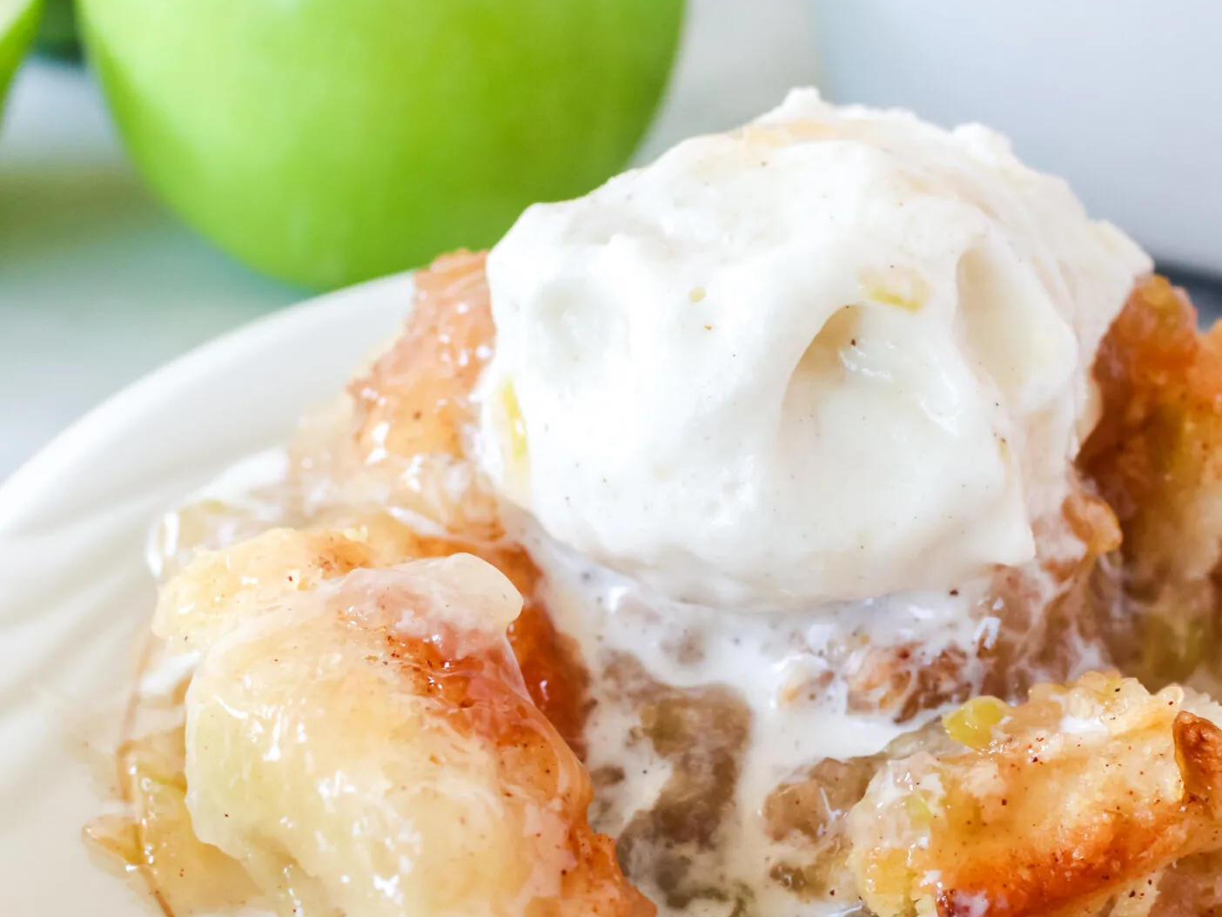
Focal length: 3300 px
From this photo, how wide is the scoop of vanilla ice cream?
It's about 7.1 cm across.
